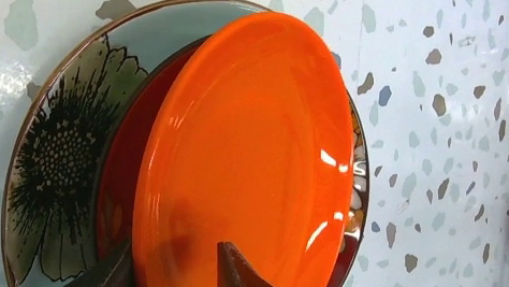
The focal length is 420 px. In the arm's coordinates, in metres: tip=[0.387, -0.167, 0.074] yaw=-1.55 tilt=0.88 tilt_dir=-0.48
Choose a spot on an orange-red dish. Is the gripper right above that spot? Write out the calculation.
Orange-red dish: at (248, 159)
Going straight down, the gripper lands at: (178, 248)
Error right in the image: about 0.042 m
Error up in the image: about 0.030 m
Image right, in the arm's axes = (cos(yaw), sin(yaw)) = (cos(-1.55), sin(-1.55)) = (0.021, -1.000)
Image up, in the arm's axes = (-sin(yaw), cos(yaw)) = (1.000, 0.021)
Move = error right * image right + error up * image up = 0.042 * (0.021, -1.000) + 0.030 * (1.000, 0.021) = (0.031, -0.041) m
New position = tip + move = (0.387, -0.167) + (0.031, -0.041) = (0.418, -0.208) m
Distance to move = sqrt(0.031^2 + (-0.041)^2) = 0.051 m
Lined up (within 0.02 m)? 0.051 >= 0.02, so no
